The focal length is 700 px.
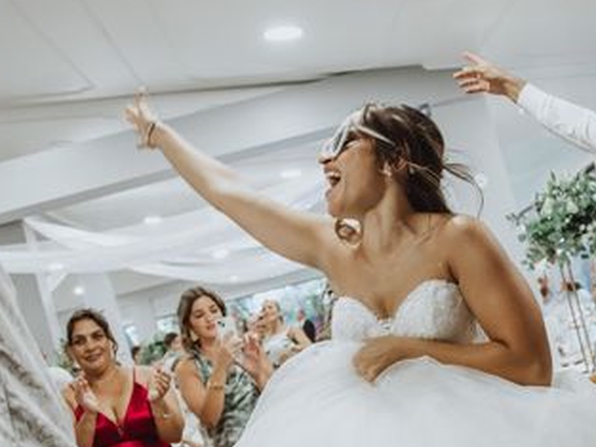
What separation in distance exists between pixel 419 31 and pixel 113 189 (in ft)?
10.1

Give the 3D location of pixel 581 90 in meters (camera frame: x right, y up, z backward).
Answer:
(3.59, 1.68, -8.66)

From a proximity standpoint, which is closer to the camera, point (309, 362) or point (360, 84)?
point (309, 362)

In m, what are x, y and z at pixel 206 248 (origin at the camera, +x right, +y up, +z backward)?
(-1.04, -0.31, -8.27)

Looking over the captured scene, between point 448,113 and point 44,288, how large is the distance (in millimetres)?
4619

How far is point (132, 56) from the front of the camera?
5620 mm

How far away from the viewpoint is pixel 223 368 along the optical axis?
12.5 ft

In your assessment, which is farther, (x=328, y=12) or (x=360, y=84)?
(x=360, y=84)

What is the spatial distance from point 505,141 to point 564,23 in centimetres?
448

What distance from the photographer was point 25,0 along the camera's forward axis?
15.1ft

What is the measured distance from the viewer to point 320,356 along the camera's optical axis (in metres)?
1.82

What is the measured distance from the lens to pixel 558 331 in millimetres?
6020

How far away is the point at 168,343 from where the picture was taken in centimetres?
849

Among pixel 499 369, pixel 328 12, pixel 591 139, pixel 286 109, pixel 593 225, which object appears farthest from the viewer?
pixel 286 109

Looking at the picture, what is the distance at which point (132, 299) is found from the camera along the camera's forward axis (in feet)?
63.8

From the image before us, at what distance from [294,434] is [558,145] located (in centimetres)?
1166

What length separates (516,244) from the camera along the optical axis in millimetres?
6828

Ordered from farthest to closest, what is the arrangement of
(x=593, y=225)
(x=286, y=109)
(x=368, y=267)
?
(x=286, y=109)
(x=593, y=225)
(x=368, y=267)

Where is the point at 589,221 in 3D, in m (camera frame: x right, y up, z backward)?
(1.78, 0.01, -4.10)

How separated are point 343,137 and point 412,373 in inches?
30.1

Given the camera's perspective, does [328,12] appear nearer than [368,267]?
No

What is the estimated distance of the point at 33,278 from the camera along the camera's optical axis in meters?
7.44

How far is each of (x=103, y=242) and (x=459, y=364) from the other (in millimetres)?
6531
